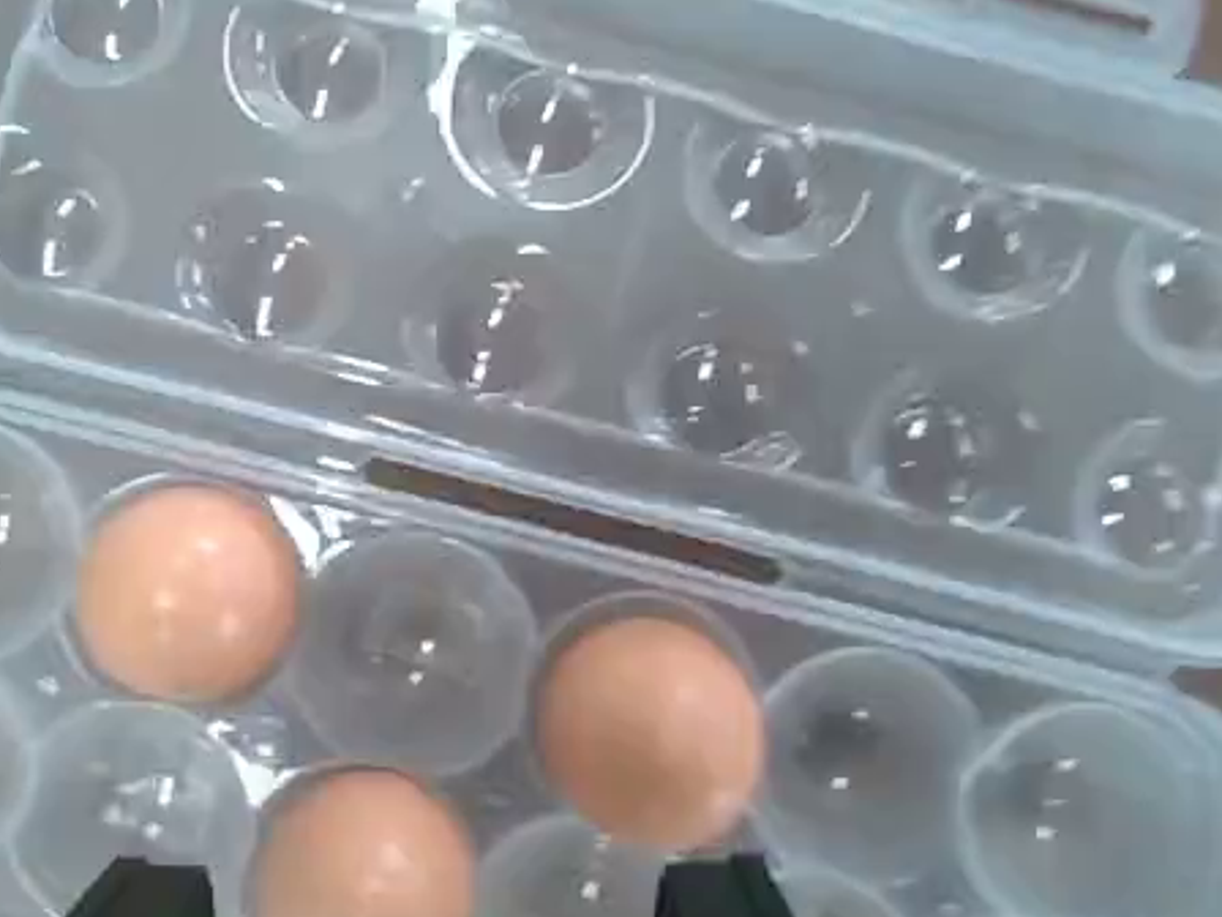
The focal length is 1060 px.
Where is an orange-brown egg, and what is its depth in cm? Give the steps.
Position in the image: (189, 579)
Edge pixels: (77, 593), (298, 593)
Apparent span = 298 - 77 = 221 px
True span ≈ 4.0 cm
Distance from the camera = focal length × true span / apparent span = 1060 × 4.0 / 221 = 19.2 cm
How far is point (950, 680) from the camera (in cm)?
21.3
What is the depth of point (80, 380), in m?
0.201
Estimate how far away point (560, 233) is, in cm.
21.7
